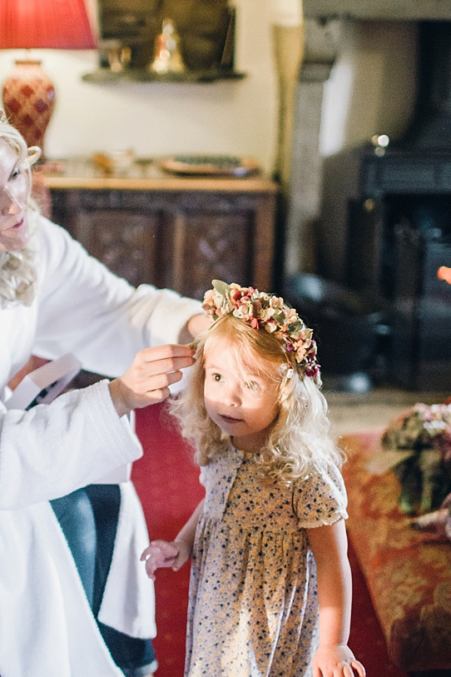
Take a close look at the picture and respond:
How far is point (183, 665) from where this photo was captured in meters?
2.01

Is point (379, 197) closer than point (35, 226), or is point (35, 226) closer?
point (35, 226)

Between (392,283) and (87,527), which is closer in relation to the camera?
(87,527)

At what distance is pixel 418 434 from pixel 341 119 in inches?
80.1

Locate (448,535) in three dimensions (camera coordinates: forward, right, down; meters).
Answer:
(1.90, 0.45, 0.40)

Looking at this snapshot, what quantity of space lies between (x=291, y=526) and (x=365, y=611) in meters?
0.97

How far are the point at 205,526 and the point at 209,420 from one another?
16 centimetres

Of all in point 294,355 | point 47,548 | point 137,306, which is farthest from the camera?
point 137,306

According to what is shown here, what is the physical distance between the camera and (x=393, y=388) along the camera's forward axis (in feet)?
12.1

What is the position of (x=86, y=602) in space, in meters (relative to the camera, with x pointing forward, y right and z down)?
(1.58, -0.24, 0.45)

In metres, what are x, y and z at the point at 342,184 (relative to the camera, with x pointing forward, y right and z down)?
(3.83, 0.48, -0.63)

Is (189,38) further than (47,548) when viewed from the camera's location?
Yes

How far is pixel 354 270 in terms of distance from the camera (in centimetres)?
385

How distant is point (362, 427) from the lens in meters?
3.38

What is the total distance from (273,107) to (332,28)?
0.53 metres

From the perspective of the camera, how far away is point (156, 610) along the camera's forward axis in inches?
87.1

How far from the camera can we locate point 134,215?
3449 millimetres

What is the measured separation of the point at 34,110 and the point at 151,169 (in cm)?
50

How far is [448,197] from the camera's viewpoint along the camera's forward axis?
152 inches

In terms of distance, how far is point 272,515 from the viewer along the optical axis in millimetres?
1334

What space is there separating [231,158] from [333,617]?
2642 mm

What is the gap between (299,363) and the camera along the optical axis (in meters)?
1.27

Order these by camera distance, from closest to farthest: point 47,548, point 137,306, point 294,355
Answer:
point 294,355 → point 47,548 → point 137,306
